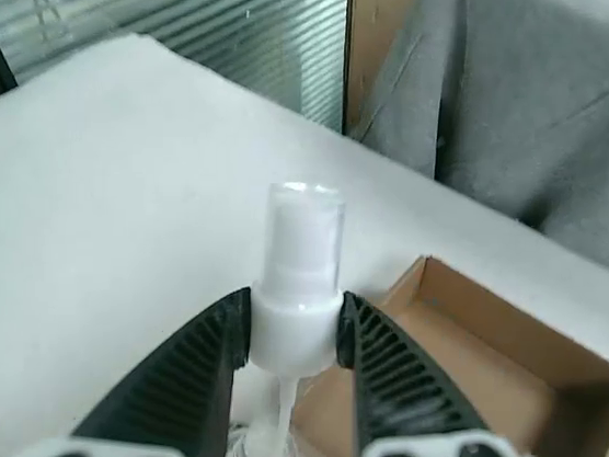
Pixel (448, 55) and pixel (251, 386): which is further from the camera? It would be pixel (448, 55).
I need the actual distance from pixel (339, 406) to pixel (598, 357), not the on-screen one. I'd say 0.166 meters.
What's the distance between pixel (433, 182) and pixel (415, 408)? The distance is about 0.421 meters.
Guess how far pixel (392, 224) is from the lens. It's about 0.452 meters away.
